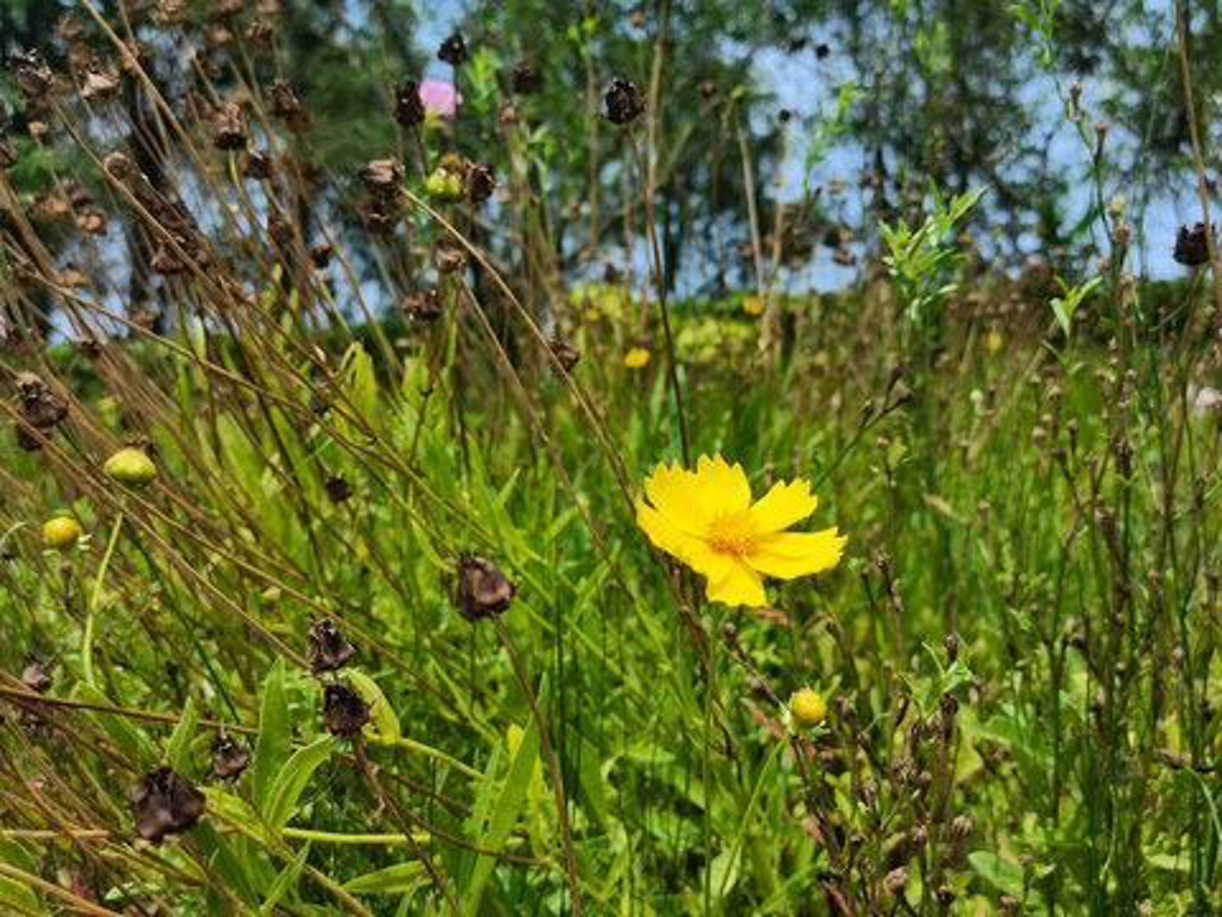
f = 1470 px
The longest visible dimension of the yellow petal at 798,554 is 2.2 centimeters.
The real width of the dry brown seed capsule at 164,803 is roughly 1.3 centimeters.
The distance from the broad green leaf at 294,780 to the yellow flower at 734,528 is 11.5 centimeters.
